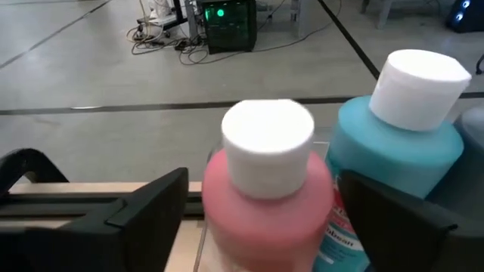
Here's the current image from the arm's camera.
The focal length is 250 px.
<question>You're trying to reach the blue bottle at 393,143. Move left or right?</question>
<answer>right</answer>
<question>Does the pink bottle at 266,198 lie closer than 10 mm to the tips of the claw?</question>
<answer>No.</answer>
